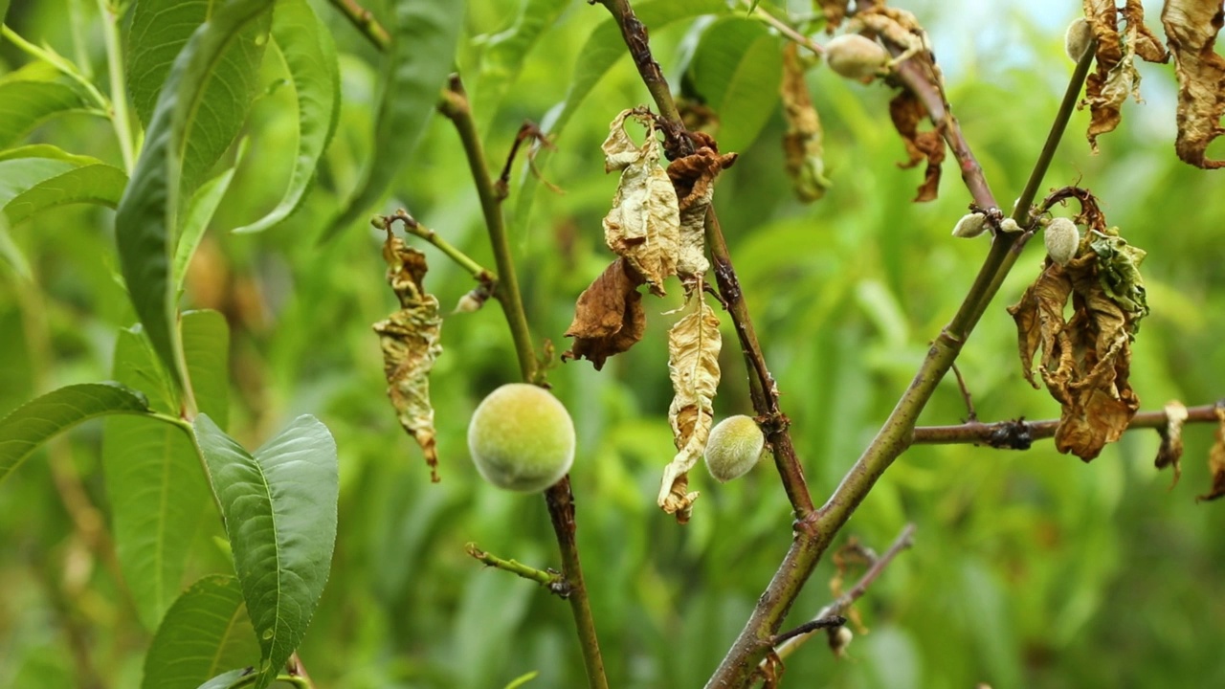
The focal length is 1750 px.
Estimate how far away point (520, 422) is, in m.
0.471
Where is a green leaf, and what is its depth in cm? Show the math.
Position in the image: (161, 462)
Opposite edges: (143, 620), (190, 312)
Apparent size = √((190 − 143)² + (620 − 312)²) = 312 px
True size ≈ 10.1 cm
Distance = focal length × true size / apparent size = 1750 × 10.1 / 312 = 56.7 cm
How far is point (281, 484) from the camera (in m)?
0.448
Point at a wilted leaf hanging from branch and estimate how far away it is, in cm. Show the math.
Position in the image: (411, 347)
Opposite edges: (389, 230), (433, 479)
Apparent size = √((433 − 389)² + (479 − 230)²) = 253 px
True size ≈ 7.1 cm
Distance = focal length × true size / apparent size = 1750 × 7.1 / 253 = 49.1 cm
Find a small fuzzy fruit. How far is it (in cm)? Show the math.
Position in the image: (521, 438)
Opposite edges: (490, 392), (552, 483)
Apparent size = √((552 − 490)² + (483 − 392)²) = 110 px
True size ≈ 3.0 cm
Distance = focal length × true size / apparent size = 1750 × 3.0 / 110 = 47.7 cm
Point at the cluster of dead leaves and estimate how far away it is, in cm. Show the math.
Position in the image: (651, 260)
Opposite edges: (643, 109), (677, 518)
Apparent size = √((677 − 643)² + (518 − 109)²) = 410 px
True size ≈ 10.5 cm
Distance = focal length × true size / apparent size = 1750 × 10.5 / 410 = 44.8 cm
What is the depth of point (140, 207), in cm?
37.4
